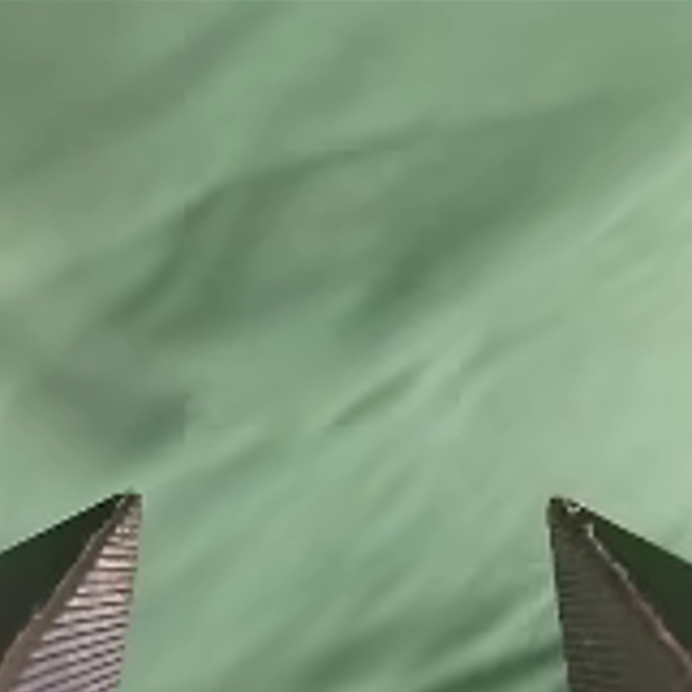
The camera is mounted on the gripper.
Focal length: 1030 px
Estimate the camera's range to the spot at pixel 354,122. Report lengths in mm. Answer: I'd estimate 213 millimetres.
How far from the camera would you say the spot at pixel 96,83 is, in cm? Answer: That's 18.6 centimetres.
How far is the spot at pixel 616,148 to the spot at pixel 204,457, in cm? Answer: Close to 12.4 centimetres.
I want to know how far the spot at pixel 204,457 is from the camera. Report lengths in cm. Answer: About 24.3 centimetres from the camera.
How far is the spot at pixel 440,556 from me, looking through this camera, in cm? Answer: It's roughly 30.4 centimetres from the lens.
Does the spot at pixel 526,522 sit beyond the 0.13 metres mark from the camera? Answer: Yes.
